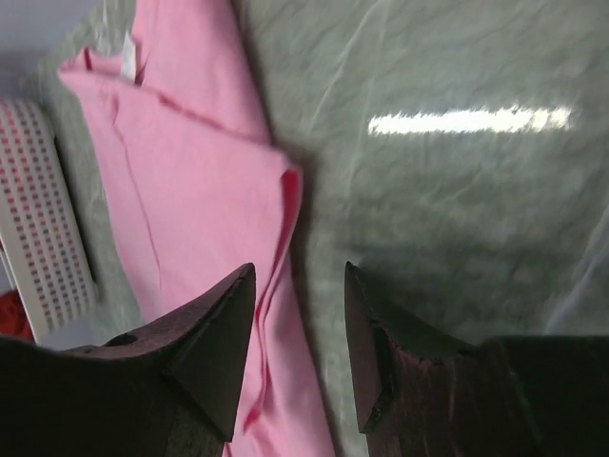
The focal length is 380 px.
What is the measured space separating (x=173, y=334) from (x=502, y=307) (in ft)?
0.30

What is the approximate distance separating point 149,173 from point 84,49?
5.56 inches

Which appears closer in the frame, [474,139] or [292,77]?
[474,139]

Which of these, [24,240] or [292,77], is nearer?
[292,77]

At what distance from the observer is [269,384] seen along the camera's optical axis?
7.68 inches

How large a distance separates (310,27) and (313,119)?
0.03 meters

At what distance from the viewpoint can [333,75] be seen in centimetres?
13.3

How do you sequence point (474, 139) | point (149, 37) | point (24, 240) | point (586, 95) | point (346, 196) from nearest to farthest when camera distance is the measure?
1. point (586, 95)
2. point (474, 139)
3. point (346, 196)
4. point (149, 37)
5. point (24, 240)

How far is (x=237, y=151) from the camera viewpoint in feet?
0.55

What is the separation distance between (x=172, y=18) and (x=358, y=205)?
0.396 ft

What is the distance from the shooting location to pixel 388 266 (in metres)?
0.14

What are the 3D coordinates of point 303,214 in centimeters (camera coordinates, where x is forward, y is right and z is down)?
(16.5, -0.4, -0.5)

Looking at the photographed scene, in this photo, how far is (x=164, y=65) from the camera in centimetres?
19.6

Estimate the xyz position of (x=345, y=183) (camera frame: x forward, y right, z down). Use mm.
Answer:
(142, 13, -16)

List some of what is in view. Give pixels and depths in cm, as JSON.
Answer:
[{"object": "white slatted basket", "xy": [37, 220], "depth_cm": 46.1}]

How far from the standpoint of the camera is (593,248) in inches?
3.52

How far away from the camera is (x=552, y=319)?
0.330 ft

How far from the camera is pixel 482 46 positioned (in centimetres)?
9.5
